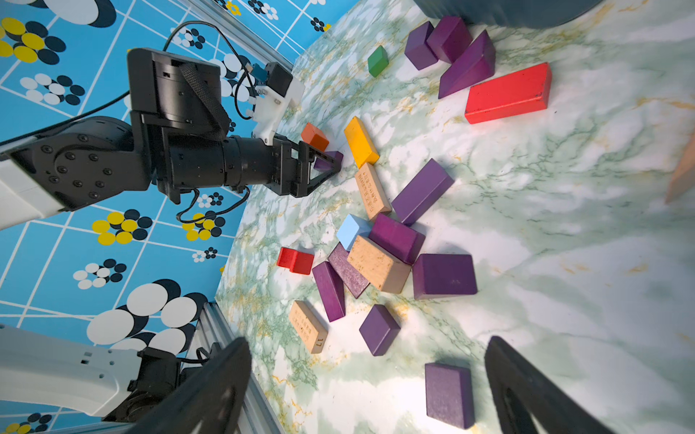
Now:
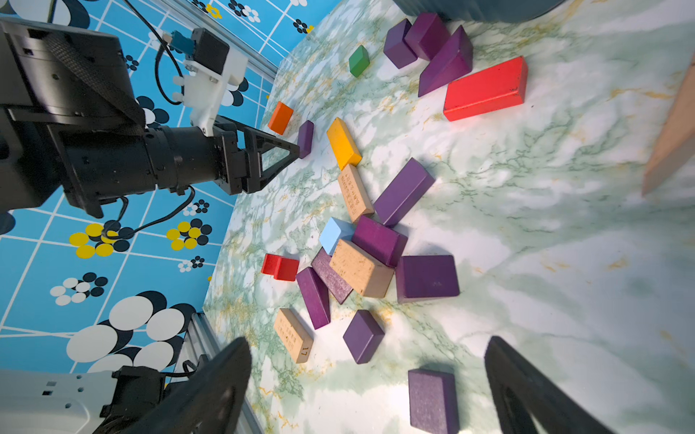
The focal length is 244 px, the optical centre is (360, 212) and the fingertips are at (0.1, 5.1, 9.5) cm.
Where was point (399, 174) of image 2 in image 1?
[418, 174]
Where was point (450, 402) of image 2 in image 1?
[466, 395]
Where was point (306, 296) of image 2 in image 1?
[322, 290]
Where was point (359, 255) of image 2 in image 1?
[378, 251]
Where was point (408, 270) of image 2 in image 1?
[426, 268]
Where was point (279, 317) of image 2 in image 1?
[294, 309]
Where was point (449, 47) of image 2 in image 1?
[472, 51]
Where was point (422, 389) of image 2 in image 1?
[439, 382]
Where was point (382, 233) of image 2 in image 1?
[400, 231]
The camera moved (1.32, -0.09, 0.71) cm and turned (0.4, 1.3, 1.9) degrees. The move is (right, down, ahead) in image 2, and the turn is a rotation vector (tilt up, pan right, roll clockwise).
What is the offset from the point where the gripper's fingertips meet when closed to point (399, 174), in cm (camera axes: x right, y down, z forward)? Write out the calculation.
Match in image 1: (418, 174)
Lens distortion: small
With the camera's turn undone = (418, 174) rotated by (-0.4, -1.3, -1.9) degrees = (411, 174)
Parallax in x = 411 - 399 = 12 px
Pixels from centre = 411 - 360 = 51 px
Depth = (focal length * move right - pixels from centre * move ahead) / parallax = (244 * 1.32 - 51 * 0.71) / 12 = (322.08 - 36.21) / 12 = 285.87 / 12 = 23.8 cm
Right of the camera ~ 3.8 cm
Down from the camera ~ -3.5 cm
From the fingertips = (right, down, depth) - fingertips = (3.8, -3.5, 23.8) - (0.1, 5.1, 9.5) = (3.7, -8.6, 14.3) cm
If I closed now, would that point be between the fingertips? no
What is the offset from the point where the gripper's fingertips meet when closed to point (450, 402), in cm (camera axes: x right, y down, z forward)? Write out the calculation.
Match in image 1: (466, 395)
Lens distortion: small
With the camera's turn undone = (466, 395) rotated by (-0.4, -1.3, -1.9) degrees = (466, 392)
Parallax in x = 466 - 450 = 16 px
Pixels from centre = 466 - 360 = 106 px
Depth = (focal length * move right - pixels from centre * move ahead) / parallax = (244 * 1.32 - 106 * 0.71) / 16 = (322.08 - 75.26) / 16 = 246.82 / 16 = 15.4 cm
Right of the camera ~ 5.6 cm
Down from the camera ~ 11.3 cm
From the fingertips = (right, down, depth) - fingertips = (5.6, 11.3, 15.4) - (0.1, 5.1, 9.5) = (5.5, 6.2, 5.9) cm
If I closed now, would that point be between the fingertips? no
